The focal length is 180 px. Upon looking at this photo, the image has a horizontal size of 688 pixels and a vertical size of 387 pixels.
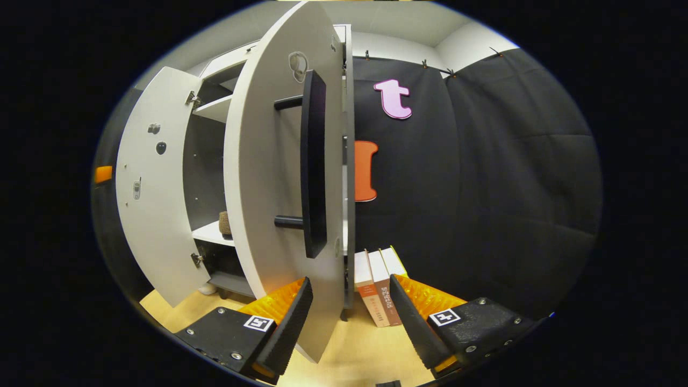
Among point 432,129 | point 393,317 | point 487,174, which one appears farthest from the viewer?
point 432,129

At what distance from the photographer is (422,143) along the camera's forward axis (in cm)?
76.5

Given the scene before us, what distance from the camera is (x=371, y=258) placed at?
0.47m

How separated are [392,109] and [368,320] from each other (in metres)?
1.05

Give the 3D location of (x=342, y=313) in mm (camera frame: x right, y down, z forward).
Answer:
(-6, 432, 447)

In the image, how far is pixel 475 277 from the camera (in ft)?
2.07

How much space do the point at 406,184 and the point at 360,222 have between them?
1.017ft

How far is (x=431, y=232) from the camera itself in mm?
816

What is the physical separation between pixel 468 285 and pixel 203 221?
1.32m

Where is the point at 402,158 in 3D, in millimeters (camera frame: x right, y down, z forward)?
(282, -216, 781)

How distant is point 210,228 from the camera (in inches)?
17.84

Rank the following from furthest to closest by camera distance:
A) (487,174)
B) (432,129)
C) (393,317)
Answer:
(432,129)
(487,174)
(393,317)

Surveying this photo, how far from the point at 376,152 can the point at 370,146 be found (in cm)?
4.3

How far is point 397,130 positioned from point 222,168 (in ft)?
2.72

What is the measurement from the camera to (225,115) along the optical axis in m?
0.45

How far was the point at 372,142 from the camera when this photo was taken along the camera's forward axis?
773 mm

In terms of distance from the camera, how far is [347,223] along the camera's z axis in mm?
342

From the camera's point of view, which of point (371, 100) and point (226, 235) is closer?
point (226, 235)

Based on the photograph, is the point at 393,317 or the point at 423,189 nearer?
the point at 393,317

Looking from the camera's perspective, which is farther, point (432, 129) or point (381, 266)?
point (432, 129)

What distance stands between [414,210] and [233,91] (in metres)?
1.09

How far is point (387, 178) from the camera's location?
2.614ft

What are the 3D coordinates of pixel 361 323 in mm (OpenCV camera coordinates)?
(57, 483, 431)
